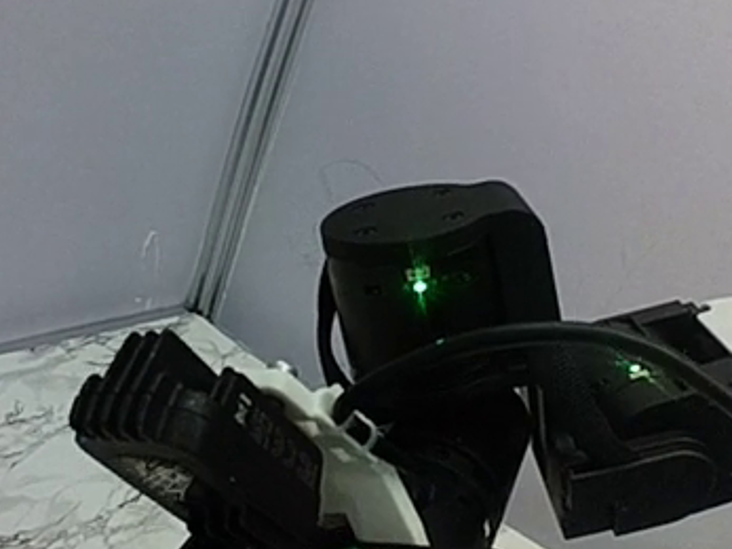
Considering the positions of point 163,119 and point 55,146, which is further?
point 163,119

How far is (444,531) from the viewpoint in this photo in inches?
7.91

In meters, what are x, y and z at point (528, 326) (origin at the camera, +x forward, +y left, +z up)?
(0.208, -0.048, -0.016)

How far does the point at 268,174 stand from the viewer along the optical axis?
845 mm

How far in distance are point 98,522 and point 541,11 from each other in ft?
1.951

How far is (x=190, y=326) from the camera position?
0.821 meters

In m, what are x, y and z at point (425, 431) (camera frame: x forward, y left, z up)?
(0.223, -0.019, -0.050)

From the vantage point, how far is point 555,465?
0.226 m

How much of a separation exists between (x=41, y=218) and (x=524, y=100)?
486mm

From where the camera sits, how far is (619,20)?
599 millimetres

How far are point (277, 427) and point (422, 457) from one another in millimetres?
80

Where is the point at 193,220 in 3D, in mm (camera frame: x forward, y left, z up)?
(836, 208, 64)

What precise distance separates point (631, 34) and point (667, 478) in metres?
0.498

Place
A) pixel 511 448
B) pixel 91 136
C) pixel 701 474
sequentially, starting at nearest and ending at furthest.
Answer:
1. pixel 701 474
2. pixel 511 448
3. pixel 91 136

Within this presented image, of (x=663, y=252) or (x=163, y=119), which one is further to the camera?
(x=163, y=119)

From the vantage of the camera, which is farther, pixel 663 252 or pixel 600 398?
pixel 663 252

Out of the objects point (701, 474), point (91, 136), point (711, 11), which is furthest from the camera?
point (91, 136)

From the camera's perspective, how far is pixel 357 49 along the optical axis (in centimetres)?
75.6

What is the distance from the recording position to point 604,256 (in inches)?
25.22

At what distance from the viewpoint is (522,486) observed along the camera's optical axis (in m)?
0.687

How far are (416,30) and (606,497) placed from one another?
1.958 ft

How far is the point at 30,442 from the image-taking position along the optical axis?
54.3cm

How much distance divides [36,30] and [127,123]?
15.5cm
